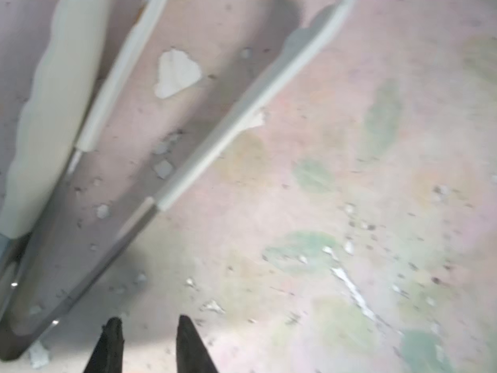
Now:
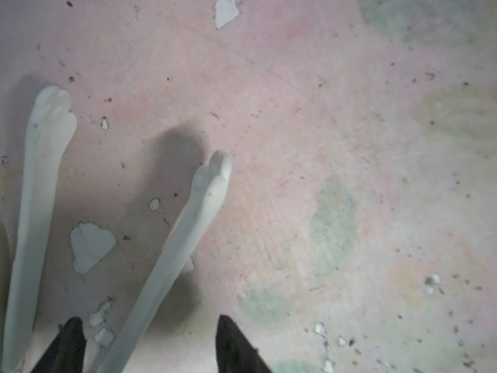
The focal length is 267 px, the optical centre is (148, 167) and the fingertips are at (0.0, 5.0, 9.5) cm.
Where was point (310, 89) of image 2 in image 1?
out of view
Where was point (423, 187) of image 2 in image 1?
[451, 110]
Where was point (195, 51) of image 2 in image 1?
out of view
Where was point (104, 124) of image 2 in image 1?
out of view
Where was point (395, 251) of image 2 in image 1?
[420, 157]
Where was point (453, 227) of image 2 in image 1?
[463, 150]
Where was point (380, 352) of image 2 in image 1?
[390, 241]
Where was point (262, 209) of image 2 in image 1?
[332, 87]
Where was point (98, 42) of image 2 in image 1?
out of view
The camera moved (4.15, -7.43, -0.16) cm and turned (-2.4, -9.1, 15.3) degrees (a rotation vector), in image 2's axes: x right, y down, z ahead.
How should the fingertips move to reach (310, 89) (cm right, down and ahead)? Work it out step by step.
Match in image 1: out of view, so can't triangulate
Depth ≈ 9.8 cm
Right of the camera ≈ 6.0 cm
Down from the camera ≈ -2.7 cm
Offset = (right, down, depth) − fingertips = (6.0, -2.7, 9.8) − (0.0, 5.0, 9.5) = (6.0, -7.7, 0.3) cm
Between the fingers? no
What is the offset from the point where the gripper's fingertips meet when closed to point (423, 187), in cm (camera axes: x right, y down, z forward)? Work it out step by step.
Match in image 1: (451, 110)
Lens distortion: small
Without the rotation = (451, 110) rotated by (2.4, 9.1, -15.3) degrees = (541, -21)
Parallax in y = -21 − 187 = -208 px
Pixels from centre = -21 − 167 = -188 px
Depth = (focal length × move down − pixels from centre × move ahead) / parallax = (267 × (-7.43) − (-188) × (-0.16)) / (-208) = (-1983.81 − 30.08) / (-208) = -2013.89 / (-208) = 9.7 cm
Right of the camera = (x − centre x) × depth / focal length = (423 − 148) × 9.7 / 267 = 10.0 cm
Down from the camera = (y − centre y) × depth / focal length = (187 − 167) × 9.7 / 267 = 0.7 cm
Offset = (right, down, depth) − fingertips = (10.0, 0.7, 9.7) − (0.0, 5.0, 9.5) = (10.0, -4.3, 0.2) cm
Between the fingers? no
